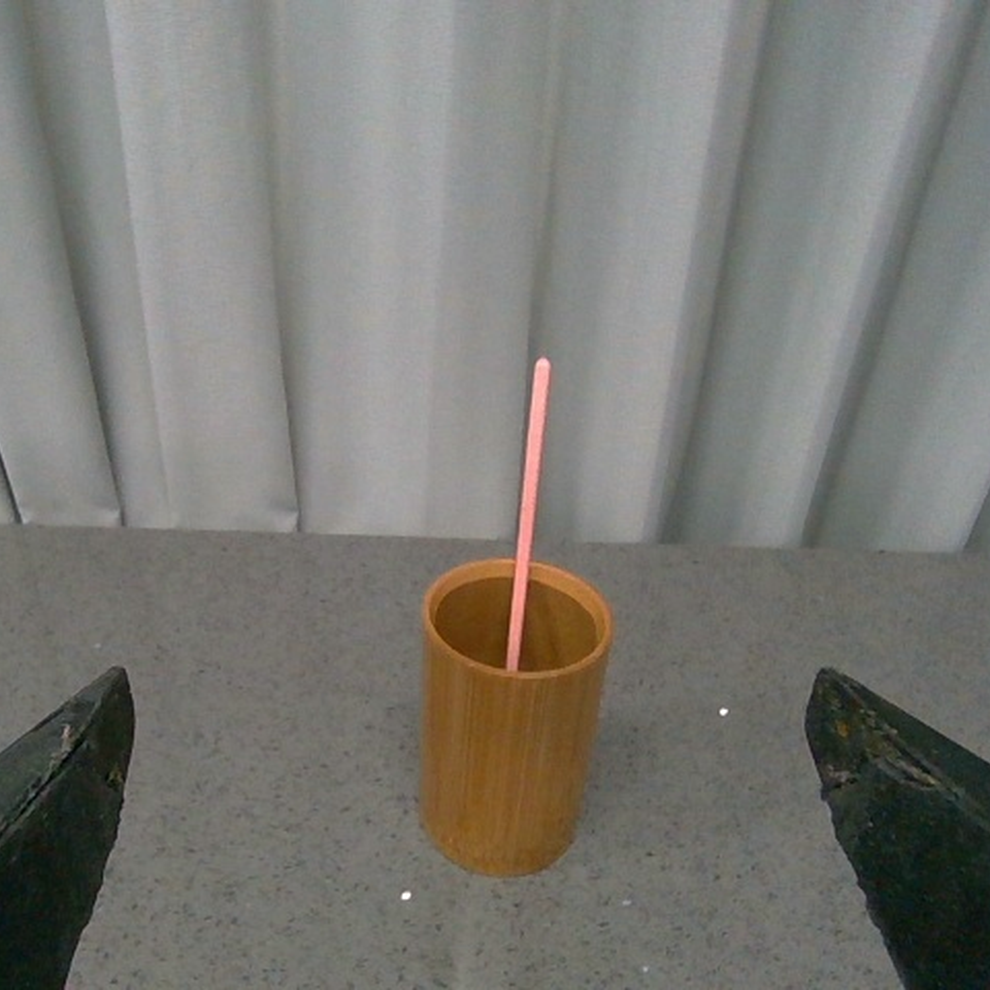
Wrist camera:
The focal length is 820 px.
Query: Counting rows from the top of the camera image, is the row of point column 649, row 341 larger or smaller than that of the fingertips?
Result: smaller
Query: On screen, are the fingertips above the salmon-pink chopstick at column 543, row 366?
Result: no
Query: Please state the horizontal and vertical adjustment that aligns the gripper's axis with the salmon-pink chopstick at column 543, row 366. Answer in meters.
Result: 0.064 meters to the right / 0.065 meters down
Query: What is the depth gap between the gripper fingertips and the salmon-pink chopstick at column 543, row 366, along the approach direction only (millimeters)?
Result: about 285 millimeters
